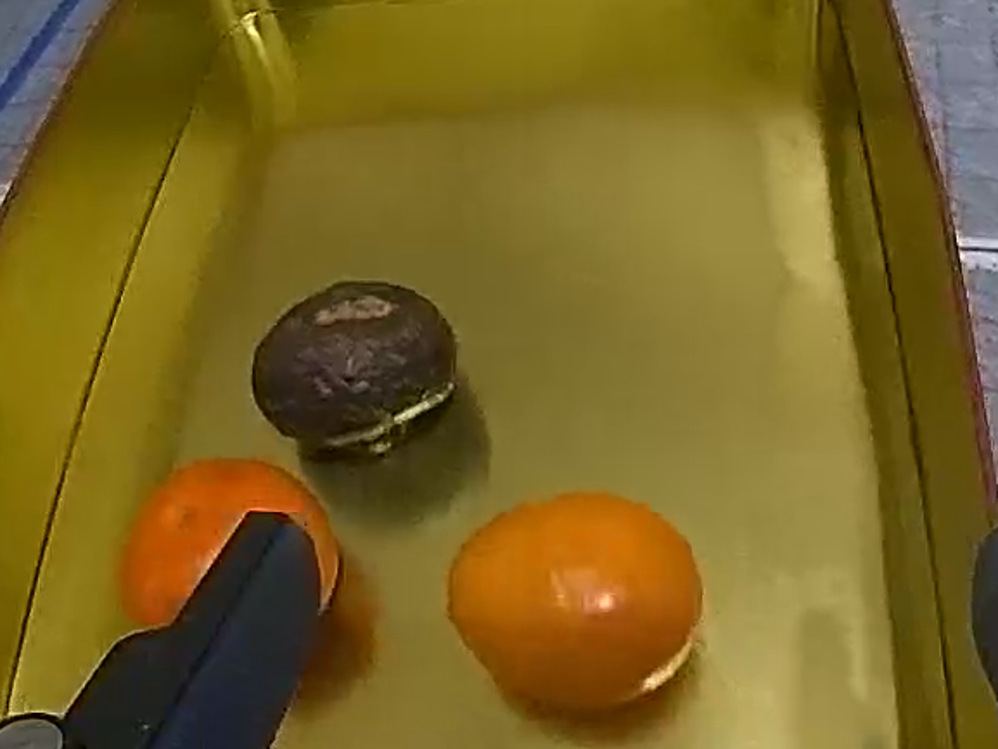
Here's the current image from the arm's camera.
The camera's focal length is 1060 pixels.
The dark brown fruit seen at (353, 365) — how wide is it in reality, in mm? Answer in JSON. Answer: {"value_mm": 38}
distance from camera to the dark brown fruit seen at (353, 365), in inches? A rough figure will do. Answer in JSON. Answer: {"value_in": 7}
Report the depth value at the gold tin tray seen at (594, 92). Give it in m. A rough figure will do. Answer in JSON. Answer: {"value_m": 0.27}
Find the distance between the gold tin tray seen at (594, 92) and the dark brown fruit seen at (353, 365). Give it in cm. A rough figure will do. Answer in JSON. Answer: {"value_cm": 11}
